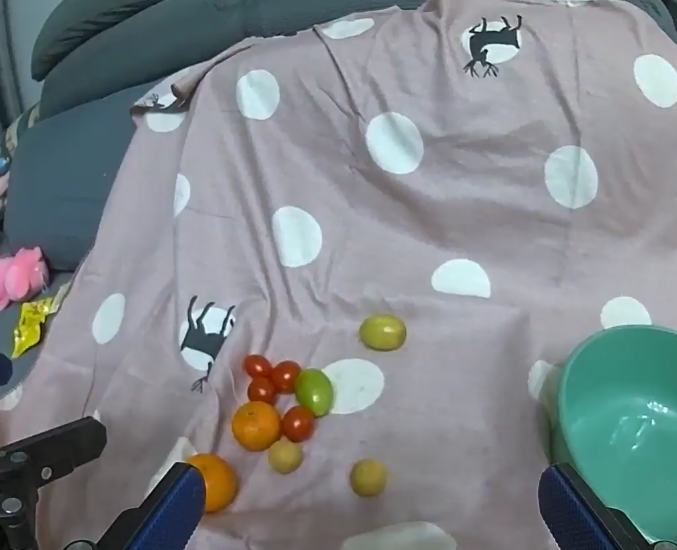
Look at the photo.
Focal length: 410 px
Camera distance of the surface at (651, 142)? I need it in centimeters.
35.1
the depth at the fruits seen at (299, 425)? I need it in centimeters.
31.2
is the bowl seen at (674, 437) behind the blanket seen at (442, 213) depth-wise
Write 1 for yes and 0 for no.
0
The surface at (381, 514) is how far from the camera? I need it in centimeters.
24.7
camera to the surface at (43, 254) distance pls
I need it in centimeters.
66.6
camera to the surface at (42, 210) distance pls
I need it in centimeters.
66.5
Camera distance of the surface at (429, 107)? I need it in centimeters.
41.9
